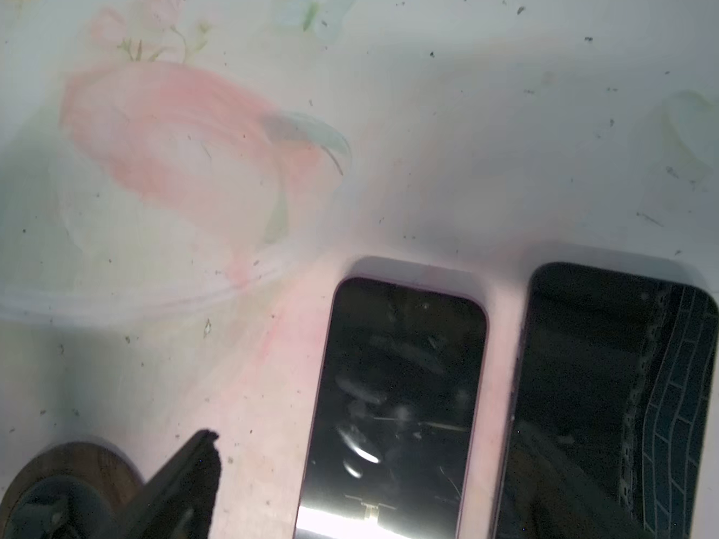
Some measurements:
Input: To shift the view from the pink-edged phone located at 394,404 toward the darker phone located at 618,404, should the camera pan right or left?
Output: right
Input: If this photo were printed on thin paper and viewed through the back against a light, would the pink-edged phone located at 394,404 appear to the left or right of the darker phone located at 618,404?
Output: right
